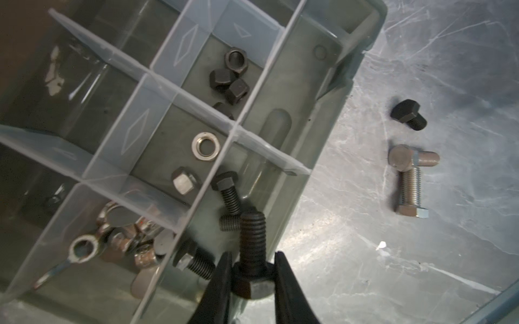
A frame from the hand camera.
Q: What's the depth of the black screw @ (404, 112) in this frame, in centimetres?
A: About 18.9cm from the camera.
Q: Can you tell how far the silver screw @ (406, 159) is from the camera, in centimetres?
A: Looks like 18.4cm.
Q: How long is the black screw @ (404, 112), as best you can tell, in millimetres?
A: Approximately 37mm.
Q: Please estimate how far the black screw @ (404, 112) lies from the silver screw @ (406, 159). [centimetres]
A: Looks like 4.5cm.
